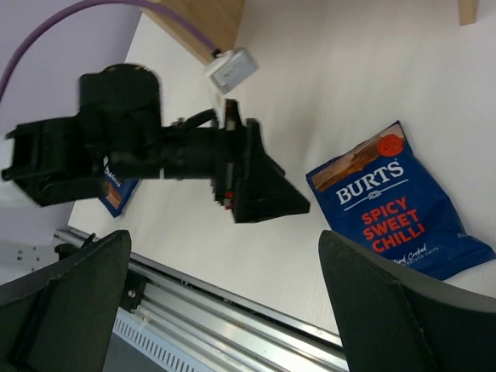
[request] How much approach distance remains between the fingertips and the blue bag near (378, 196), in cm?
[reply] 15.9
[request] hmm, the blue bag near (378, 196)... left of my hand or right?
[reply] right
